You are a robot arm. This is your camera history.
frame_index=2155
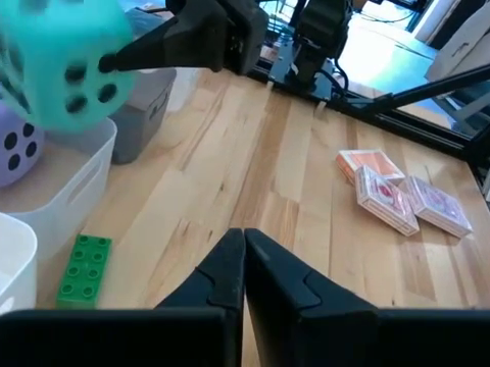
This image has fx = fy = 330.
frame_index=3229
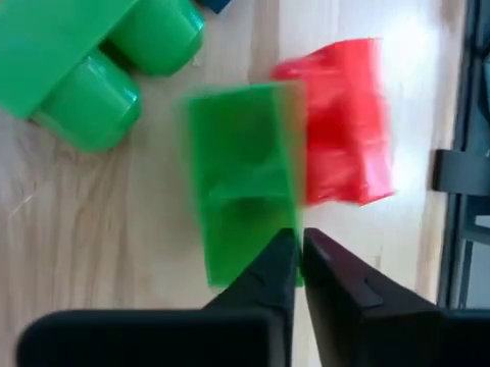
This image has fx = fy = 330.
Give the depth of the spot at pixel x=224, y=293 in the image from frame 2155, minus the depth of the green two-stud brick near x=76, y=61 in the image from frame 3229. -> -23 mm
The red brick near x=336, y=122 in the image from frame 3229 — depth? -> approx. 127 mm
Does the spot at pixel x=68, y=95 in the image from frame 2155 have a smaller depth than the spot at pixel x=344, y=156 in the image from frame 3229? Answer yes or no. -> no
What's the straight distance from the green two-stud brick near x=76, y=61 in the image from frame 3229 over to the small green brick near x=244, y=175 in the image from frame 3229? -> approx. 54 mm
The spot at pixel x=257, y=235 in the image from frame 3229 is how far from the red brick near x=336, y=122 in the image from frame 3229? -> approx. 55 mm
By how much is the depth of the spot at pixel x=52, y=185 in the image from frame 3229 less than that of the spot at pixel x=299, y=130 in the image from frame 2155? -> 461 mm
